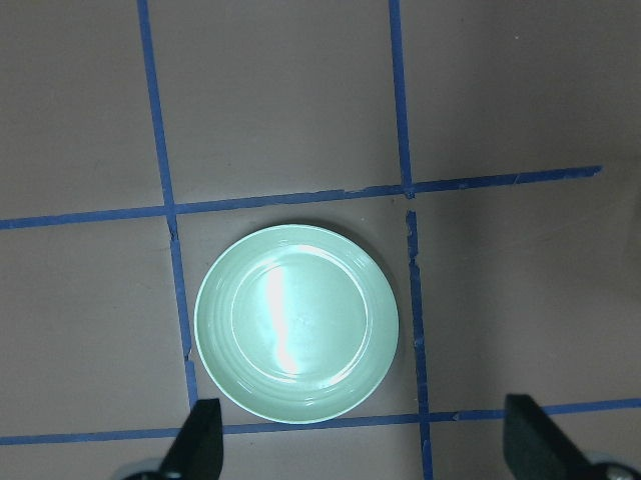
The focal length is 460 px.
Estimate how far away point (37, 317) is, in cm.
49.7
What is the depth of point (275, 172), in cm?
46.6
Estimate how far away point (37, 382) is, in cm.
50.6
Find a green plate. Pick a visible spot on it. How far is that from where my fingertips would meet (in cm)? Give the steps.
Where the fingertips would meet: pixel (359, 407), depth ≈ 16.0 cm
Green plate: pixel (296, 322), depth ≈ 48.1 cm
Forward = object depth − fingertip depth = 48.1 − 16.0 = 32.1 cm
Right of the fingertips ≈ -4.1 cm
Down from the fingertips ≈ 2.8 cm
Total distance = √(forward² + right² + down²) = √(32.1² + (-4.1)² + 2.8²) = 32.5 cm
